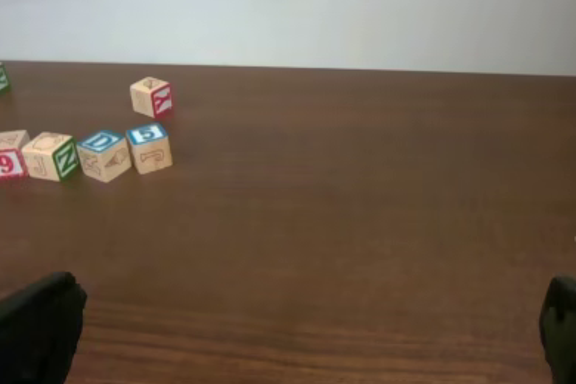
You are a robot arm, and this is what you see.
Measured sideways from the fingers, the position of the block @ column 101, row 148 is 176 mm left.
Depth-wise, along the approach, the block @ column 101, row 148 lies in front of the fingers by 283 mm.
